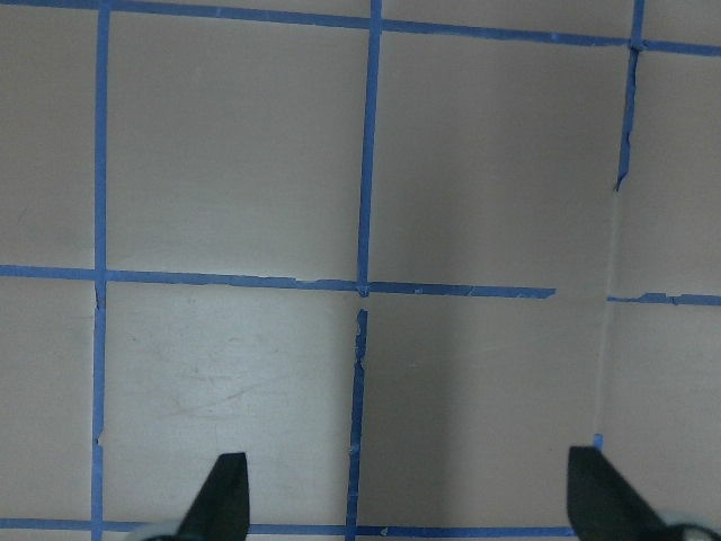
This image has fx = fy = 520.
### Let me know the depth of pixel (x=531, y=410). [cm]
~51.2 cm

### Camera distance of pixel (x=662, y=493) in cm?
~52.8 cm

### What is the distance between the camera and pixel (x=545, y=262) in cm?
~50.2 cm

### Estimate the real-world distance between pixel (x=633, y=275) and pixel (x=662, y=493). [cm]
~22.6 cm

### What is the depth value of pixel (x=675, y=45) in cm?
~49.2 cm

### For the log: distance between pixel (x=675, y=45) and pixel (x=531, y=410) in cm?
~37.4 cm

